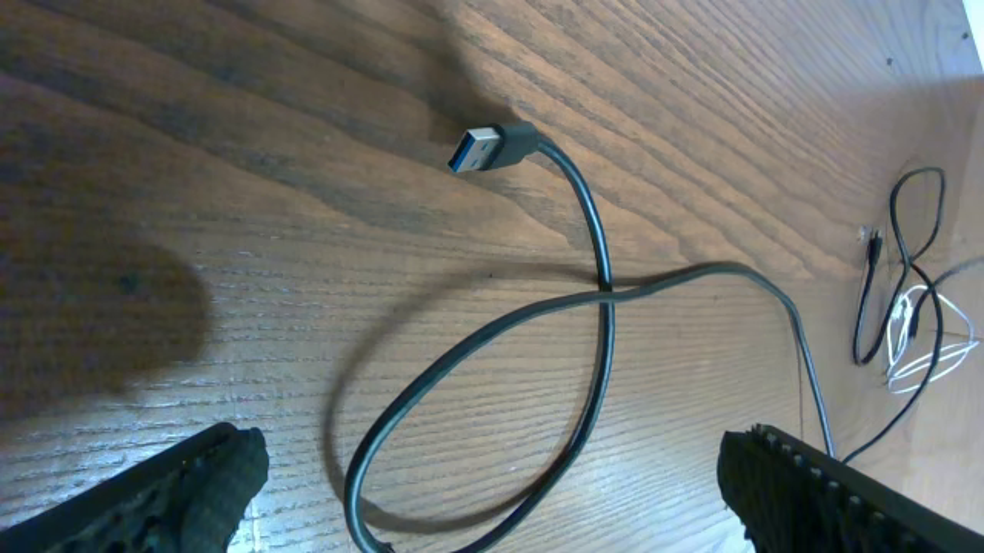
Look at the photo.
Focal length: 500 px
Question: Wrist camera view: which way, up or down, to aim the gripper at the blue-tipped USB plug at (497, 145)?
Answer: up

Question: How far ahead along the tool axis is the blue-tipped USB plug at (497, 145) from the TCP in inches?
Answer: 2.9

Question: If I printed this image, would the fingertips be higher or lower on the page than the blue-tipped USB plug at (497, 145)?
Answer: lower

